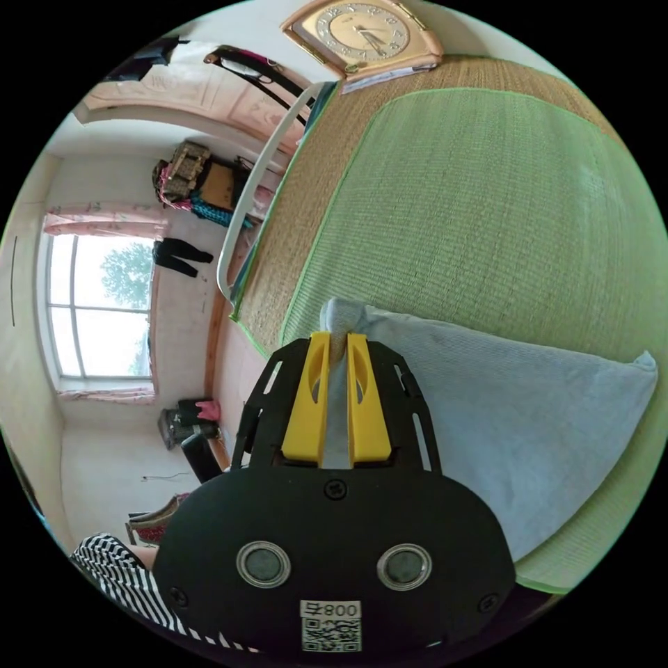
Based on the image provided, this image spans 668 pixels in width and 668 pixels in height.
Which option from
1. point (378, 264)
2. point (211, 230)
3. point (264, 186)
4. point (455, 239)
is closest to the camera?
point (455, 239)

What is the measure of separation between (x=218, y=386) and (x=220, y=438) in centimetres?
101.4

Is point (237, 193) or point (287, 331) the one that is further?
point (237, 193)

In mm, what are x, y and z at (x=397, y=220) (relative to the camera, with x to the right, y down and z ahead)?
(103, -211, 300)

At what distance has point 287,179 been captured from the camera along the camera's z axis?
564mm

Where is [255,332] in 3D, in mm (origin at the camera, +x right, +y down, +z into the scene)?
(-265, -27, 599)

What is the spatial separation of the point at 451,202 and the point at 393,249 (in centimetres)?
12.7

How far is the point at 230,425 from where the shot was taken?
2689mm

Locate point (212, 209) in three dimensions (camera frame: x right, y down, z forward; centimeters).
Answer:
(-147.5, -153.3, 172.6)

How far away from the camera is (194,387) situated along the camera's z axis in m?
3.16

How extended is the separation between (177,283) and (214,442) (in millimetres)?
2875

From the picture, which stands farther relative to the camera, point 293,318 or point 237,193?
point 237,193

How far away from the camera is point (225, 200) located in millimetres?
1718

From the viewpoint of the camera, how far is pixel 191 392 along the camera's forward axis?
123.78 inches

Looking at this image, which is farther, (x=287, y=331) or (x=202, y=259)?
(x=202, y=259)

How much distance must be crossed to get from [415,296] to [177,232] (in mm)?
3294

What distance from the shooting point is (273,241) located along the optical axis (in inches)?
23.01

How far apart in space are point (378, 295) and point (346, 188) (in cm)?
29.1

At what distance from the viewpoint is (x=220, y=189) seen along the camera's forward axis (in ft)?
5.29

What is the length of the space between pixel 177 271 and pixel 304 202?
2947mm

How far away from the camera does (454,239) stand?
0.23 meters

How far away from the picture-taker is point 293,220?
20.20 inches

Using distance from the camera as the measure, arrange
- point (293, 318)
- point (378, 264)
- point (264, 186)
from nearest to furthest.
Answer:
point (378, 264) → point (293, 318) → point (264, 186)
